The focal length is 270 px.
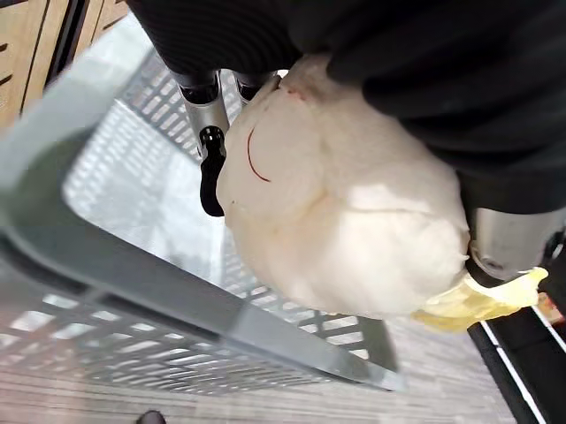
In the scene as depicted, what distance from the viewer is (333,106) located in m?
0.07

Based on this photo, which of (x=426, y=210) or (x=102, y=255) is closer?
(x=426, y=210)

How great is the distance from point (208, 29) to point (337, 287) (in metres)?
0.08

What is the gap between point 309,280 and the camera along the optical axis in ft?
0.29

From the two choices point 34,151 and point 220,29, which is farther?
point 34,151

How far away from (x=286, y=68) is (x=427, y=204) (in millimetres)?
63

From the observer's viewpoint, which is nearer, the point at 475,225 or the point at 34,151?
the point at 475,225

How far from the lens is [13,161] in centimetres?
10.0

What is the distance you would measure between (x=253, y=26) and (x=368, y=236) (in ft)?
0.21

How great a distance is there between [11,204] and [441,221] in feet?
0.47

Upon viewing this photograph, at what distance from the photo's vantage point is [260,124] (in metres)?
0.09

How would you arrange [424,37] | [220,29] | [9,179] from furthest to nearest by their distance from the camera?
[9,179]
[220,29]
[424,37]

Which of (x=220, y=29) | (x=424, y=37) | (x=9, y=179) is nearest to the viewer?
(x=424, y=37)

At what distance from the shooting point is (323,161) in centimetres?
7.9

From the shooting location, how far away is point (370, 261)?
7.9cm

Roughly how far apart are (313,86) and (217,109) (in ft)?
0.24

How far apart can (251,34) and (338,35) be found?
0.03 m

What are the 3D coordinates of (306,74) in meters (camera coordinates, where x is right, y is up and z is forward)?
(0.004, 0.041, 0.076)

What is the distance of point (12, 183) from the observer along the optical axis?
3.83 inches

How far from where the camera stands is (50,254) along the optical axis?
0.10m

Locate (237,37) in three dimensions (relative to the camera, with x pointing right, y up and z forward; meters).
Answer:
(-0.015, 0.051, 0.074)

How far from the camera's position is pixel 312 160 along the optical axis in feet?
0.26

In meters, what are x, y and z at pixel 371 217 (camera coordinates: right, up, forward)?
(0.023, 0.001, 0.075)
